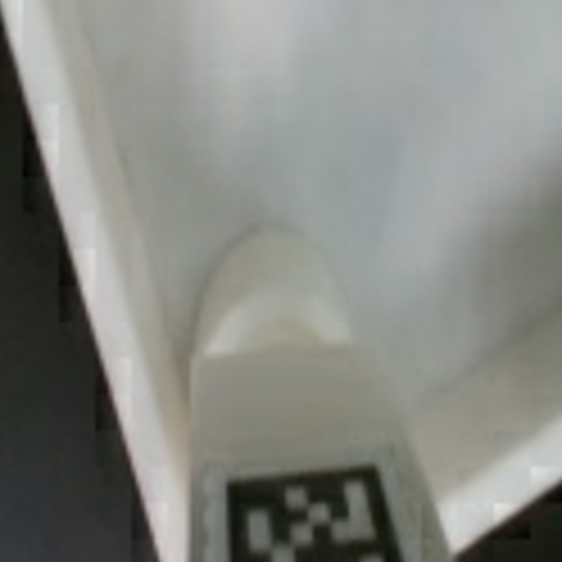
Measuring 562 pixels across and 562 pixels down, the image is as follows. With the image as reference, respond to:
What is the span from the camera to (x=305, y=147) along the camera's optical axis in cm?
14.9

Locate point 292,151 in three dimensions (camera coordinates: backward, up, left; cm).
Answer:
(-14.9, 1.5, -0.2)

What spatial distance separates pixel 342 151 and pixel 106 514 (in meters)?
0.069

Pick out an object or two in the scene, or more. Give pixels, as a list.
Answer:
- leg [319,496]

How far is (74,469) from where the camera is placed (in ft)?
0.515

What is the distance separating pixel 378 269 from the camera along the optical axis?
15.4cm

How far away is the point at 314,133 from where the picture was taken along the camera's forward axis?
5.86 inches

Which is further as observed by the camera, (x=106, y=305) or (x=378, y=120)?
(x=378, y=120)

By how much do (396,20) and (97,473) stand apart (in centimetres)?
8.4

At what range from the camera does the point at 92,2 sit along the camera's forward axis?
0.142 meters

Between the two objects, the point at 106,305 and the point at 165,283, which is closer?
the point at 106,305

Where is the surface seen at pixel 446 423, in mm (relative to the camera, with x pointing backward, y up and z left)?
(-153, -17, -35)

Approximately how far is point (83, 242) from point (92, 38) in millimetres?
32

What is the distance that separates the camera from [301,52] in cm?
14.6

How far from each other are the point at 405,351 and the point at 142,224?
0.059 metres

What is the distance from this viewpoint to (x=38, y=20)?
11.7 cm

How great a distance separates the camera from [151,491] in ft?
0.427
